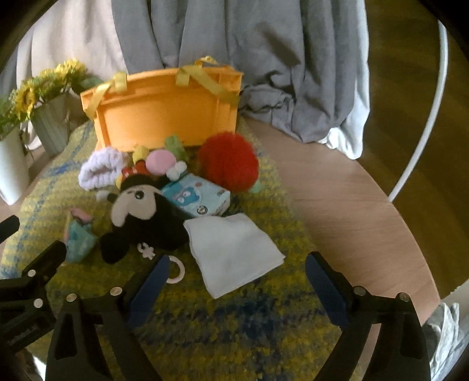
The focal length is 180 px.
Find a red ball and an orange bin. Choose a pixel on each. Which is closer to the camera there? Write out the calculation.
Red ball: at (228, 163), depth ~ 20.0 cm
Orange bin: at (155, 109), depth ~ 25.1 cm
Depths: 20.0 < 25.1
Closer: red ball
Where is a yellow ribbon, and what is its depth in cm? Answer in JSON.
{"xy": [117, 85], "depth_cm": 18.8}
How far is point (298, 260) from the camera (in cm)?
17.3
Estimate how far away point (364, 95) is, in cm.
30.0
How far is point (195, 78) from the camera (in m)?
0.212
